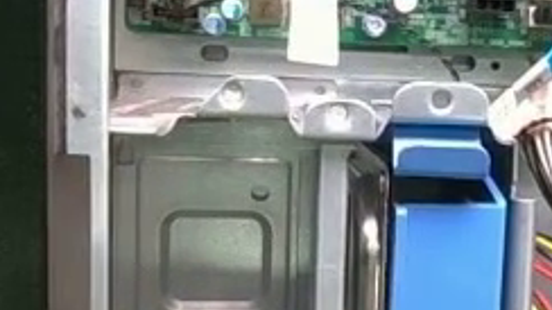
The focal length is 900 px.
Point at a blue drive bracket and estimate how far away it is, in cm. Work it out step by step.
Pixel: (446, 204)
Opposite edges: (392, 234), (505, 237)
Size in the image = sqrt((505 - 392)**2 + (237 - 234)**2) = 113 px
True size ~ 2.1 cm
Depth = focal length * true size / size in the image = 900 * 2.1 / 113 = 16.7 cm
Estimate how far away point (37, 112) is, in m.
0.135
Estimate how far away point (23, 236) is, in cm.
13.6
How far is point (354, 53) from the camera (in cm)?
29.9
